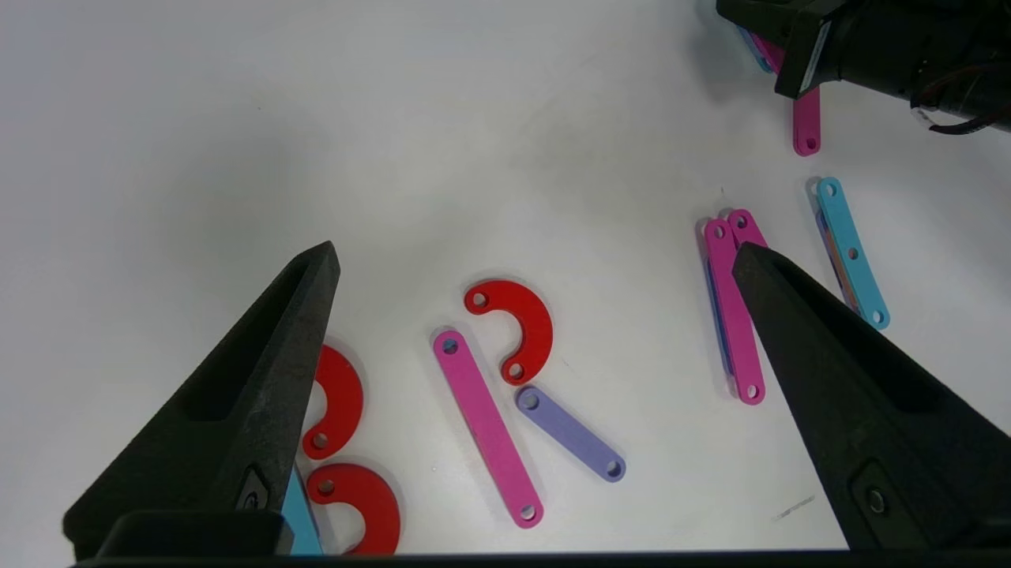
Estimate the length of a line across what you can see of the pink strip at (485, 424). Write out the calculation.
Real size ≈ 13.2 cm
Opposite edges: (443, 332), (533, 526)
Apparent size = √((533 − 443)² + (526 − 332)²) = 214 px
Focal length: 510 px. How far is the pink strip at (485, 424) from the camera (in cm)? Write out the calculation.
Distance from the camera = focal length × real size ÷ apparent size = 510 × 13.2 ÷ 214 = 31.5 cm
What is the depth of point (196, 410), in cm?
7.8
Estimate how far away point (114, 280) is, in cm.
28.7
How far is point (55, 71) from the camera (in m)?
0.292
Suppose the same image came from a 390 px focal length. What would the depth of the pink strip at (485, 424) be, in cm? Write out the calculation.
Distance from the camera = focal length × real size ÷ apparent size = 390 × 13.2 ÷ 214 = 24.1 cm
